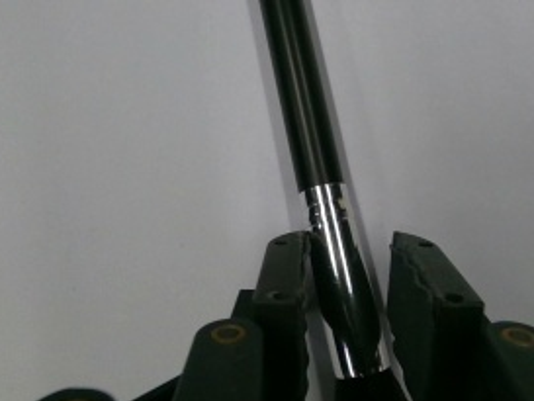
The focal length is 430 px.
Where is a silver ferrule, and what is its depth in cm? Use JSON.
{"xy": [339, 272], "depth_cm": 9.1}
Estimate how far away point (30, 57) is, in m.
0.118
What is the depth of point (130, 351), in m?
0.110
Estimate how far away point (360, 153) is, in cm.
11.6
